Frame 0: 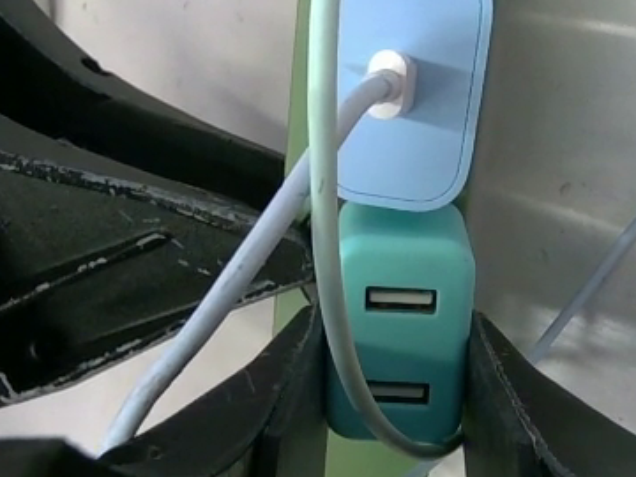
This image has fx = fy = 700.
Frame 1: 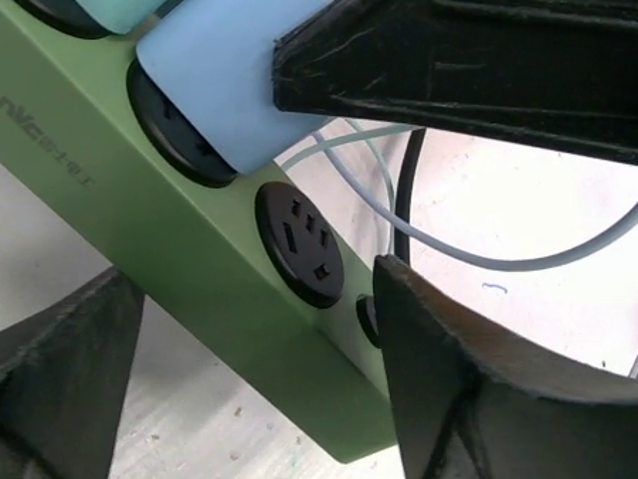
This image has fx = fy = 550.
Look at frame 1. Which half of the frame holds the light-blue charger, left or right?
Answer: Left.
